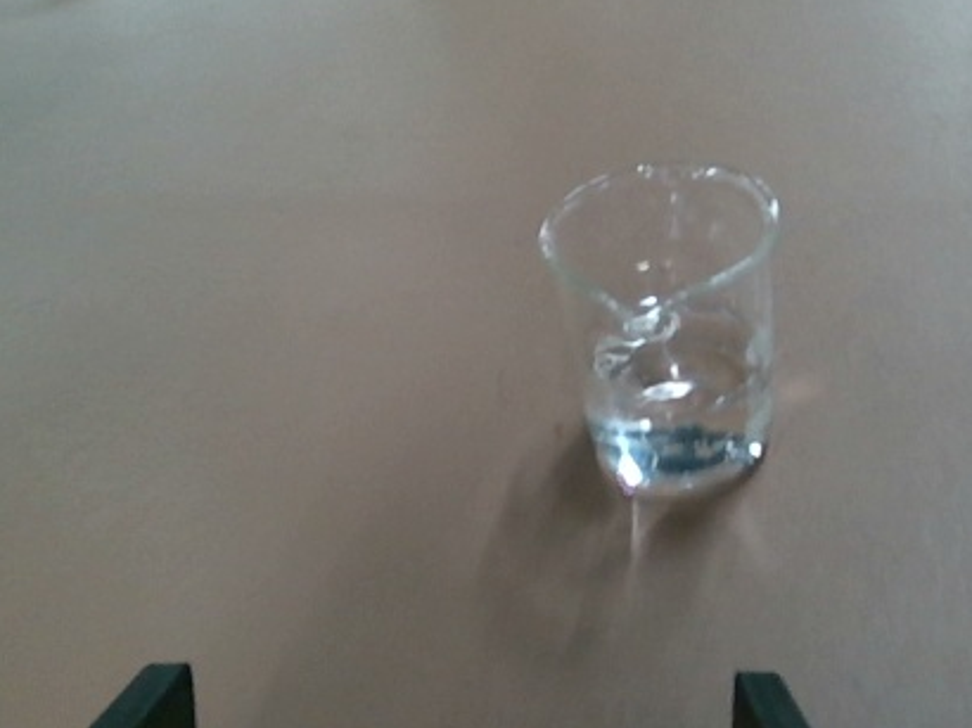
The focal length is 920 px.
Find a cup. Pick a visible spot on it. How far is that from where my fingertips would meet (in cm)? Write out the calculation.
Where the fingertips would meet: pixel (471, 689), depth ≈ 16.4 cm
Cup: pixel (655, 250), depth ≈ 27.7 cm
Forward = object depth - fingertip depth = 27.7 - 16.4 = 11.3 cm
Right of the fingertips ≈ 4.8 cm
Down from the fingertips ≈ -9.1 cm
Distance = sqrt(forward^2 + right^2 + down^2) = sqrt(11.3^2 + 4.8^2 + (-9.1)^2) = 15.3 cm
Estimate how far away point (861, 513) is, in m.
0.20
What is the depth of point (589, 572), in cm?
19.7
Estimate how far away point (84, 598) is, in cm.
22.0
